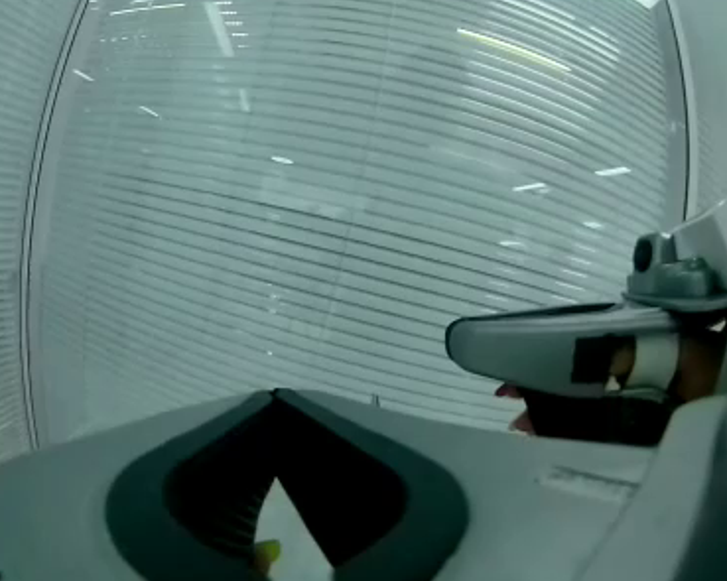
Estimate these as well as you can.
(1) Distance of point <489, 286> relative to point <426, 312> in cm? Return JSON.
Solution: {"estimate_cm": 10.3}
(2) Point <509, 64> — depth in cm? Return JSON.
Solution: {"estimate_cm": 39.3}
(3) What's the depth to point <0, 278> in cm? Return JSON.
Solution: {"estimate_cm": 31.3}
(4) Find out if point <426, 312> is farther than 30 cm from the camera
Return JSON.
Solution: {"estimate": true}
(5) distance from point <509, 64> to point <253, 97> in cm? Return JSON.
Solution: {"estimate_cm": 40.9}
